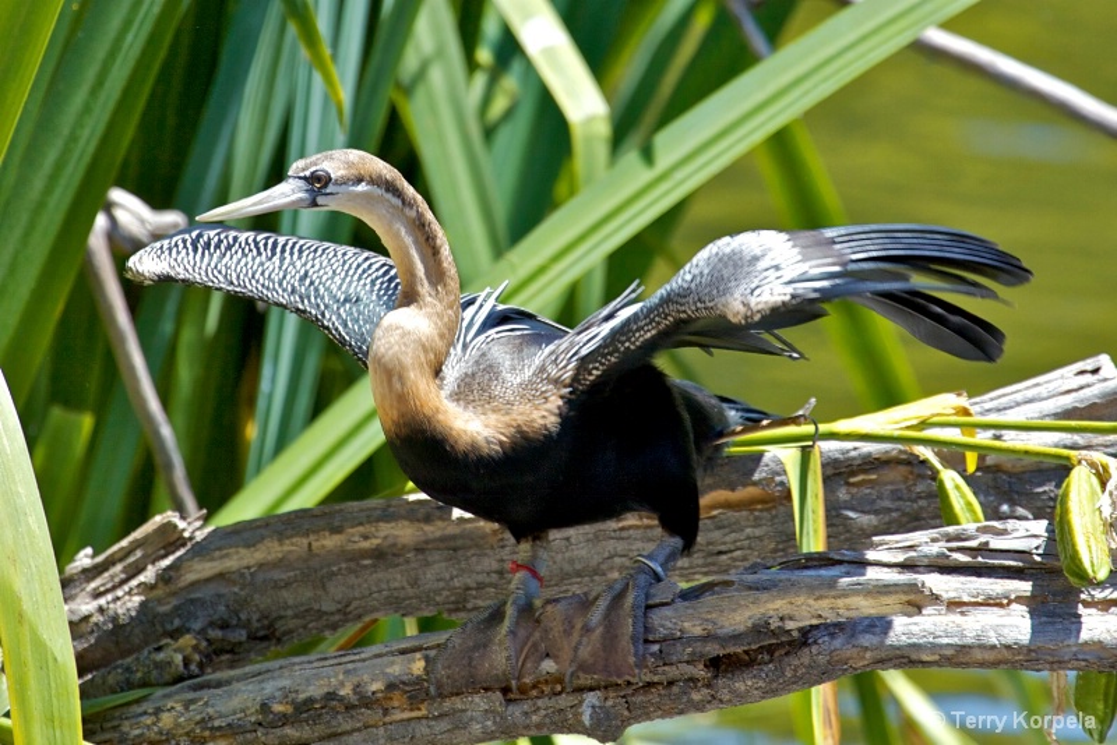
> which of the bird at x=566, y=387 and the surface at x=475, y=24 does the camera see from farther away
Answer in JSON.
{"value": "surface at x=475, y=24"}
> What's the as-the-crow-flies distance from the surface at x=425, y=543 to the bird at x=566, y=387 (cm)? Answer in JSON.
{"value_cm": 15.8}
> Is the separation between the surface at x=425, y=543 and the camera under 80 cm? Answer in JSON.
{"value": false}
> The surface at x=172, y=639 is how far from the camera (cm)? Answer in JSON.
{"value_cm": 146.7}
